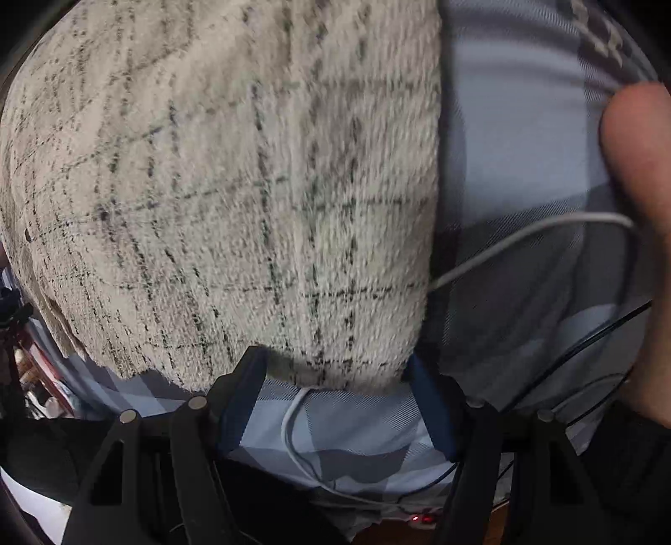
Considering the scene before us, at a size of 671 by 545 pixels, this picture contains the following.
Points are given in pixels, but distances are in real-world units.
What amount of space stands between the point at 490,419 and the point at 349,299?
6.8 centimetres

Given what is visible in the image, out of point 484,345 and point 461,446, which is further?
point 484,345

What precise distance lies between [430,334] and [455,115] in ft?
0.305

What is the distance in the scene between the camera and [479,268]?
9.6 cm

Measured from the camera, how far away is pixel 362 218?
0.288 ft

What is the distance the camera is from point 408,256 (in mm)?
92

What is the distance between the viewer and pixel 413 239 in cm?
9.0

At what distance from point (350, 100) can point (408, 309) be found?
8.1 cm

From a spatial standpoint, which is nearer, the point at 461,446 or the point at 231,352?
the point at 461,446

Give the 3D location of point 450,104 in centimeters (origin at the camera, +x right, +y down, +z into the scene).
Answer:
(4.2, -6.5, 6.9)

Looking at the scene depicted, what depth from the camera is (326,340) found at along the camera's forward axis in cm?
10.9

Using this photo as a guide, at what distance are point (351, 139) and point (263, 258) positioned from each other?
5.4 centimetres

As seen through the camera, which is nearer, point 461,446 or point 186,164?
point 461,446

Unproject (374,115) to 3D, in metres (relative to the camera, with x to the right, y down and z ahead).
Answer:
(0.014, -0.057, 0.073)

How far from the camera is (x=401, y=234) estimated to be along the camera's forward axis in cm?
8.9

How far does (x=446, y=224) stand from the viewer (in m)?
0.091

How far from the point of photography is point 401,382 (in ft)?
0.378
